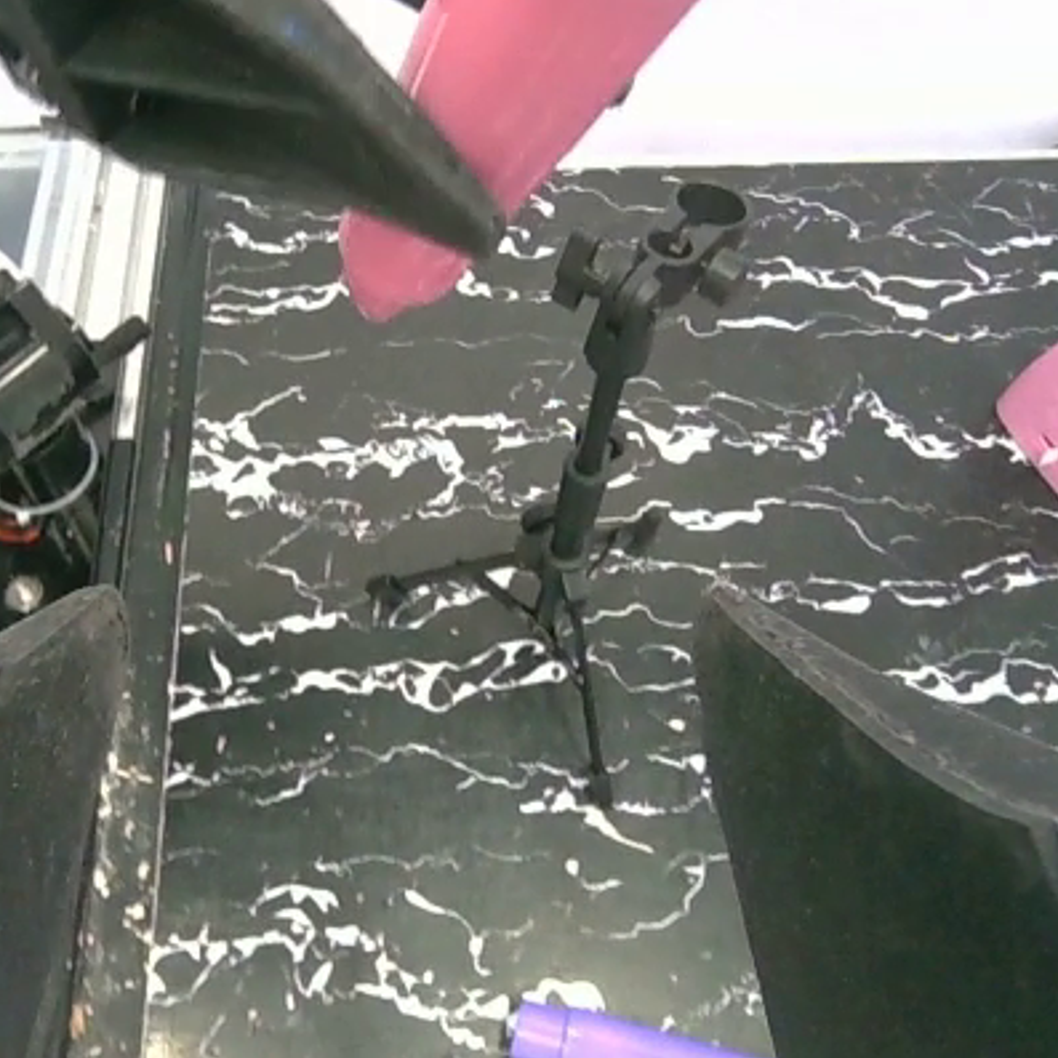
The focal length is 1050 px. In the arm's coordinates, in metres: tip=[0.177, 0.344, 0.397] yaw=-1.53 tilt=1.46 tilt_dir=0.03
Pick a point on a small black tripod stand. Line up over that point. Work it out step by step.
Small black tripod stand: pixel (587, 542)
Going straight down, the gripper lands at: (398, 995)
Gap right in the picture ≈ 0.082 m
Gap up in the picture ≈ 0.166 m
Picture right, in the arm's axes = (cos(yaw), sin(yaw)) = (cos(-1.53), sin(-1.53)) = (0.041, -0.999)
Picture up, in the arm's axes = (-sin(yaw), cos(yaw)) = (0.999, 0.041)
Move = gap right · picture right + gap up · picture up = 0.082 · (0.041, -0.999) + 0.166 · (0.999, 0.041) = (0.169, -0.075) m
New position = tip + move = (0.177, 0.344) + (0.169, -0.075) = (0.346, 0.269) m
Length of the move = √(0.169² + (-0.075)²) = 0.185 m
Lined up already (within 0.02 m)? 0.185 ≥ 0.02, so no
